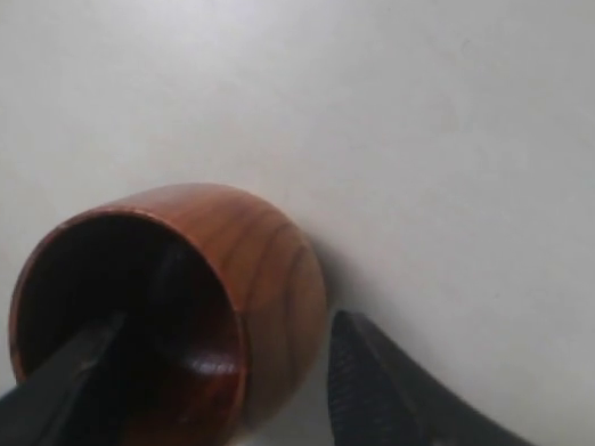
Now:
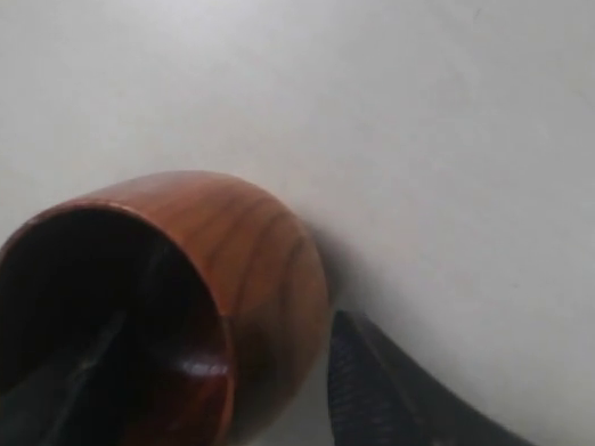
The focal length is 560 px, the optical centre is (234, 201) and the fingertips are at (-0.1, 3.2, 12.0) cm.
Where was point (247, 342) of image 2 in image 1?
[256, 338]
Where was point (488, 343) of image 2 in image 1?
[473, 348]
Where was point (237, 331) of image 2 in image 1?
[249, 325]
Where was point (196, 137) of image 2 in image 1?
[204, 153]
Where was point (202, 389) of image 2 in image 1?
[209, 386]
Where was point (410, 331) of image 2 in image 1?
[402, 336]
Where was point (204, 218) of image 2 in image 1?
[218, 225]
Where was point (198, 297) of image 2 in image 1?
[211, 296]
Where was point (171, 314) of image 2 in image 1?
[180, 317]
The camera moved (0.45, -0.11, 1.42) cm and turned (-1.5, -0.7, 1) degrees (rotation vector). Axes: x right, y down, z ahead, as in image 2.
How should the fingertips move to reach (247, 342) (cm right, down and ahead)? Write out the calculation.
Same point in image 1: (256, 338)
Lens distortion: small
Without the rotation = (256, 338) rotated by (1.5, 0.7, -1) degrees = (265, 322)
Disparity in y = 322 - 342 = -20 px
Pixels from centre = 322 - 201 = 121 px
Depth = (focal length · move down - pixels from centre · move ahead) / disparity = (560 · (-0.11) - 121 · 1.42) / (-20) = (-61.6 - 171.82) / (-20) = -233.42 / (-20) = 11.7 cm
Right of the camera = (x - centre x) · depth / focal length = (247 - 234) · 11.7 / 560 = 0.3 cm
Down from the camera = (y - centre y) · depth / focal length = (342 - 201) · 11.7 / 560 = 2.9 cm
From the fingertips = (right, down, depth) - fingertips = (0.3, 2.9, 11.7) - (-0.1, 3.2, 12.0) = (0.4, -0.3, -0.3) cm
Would closing now pinch that exact spot? yes
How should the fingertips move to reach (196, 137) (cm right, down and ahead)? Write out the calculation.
Same point in image 1: (204, 153)
Lens distortion: small
Without the rotation = (204, 153) rotated by (1.5, 0.7, -1) degrees = (210, 139)
Disparity in x = 210 - 196 = 14 px
Pixels from centre = 210 - 234 = -24 px
Depth = (focal length · move right - pixels from centre · move ahead) / disparity = (560 · 0.45 - (-24) · 1.42) / 14 = (252 - (-34.08)) / 14 = 286.08 / 14 = 20.4 cm
Right of the camera = (x - centre x) · depth / focal length = (196 - 234) · 20.4 / 560 = -1.4 cm
Down from the camera = (y - centre y) · depth / focal length = (137 - 201) · 20.4 / 560 = -2.3 cm
From the fingertips = (right, down, depth) - fingertips = (-1.4, -2.3, 20.4) - (-0.1, 3.2, 12.0) = (-1.3, -5.5, 8.4) cm
Would closing now pinch that exact spot? no
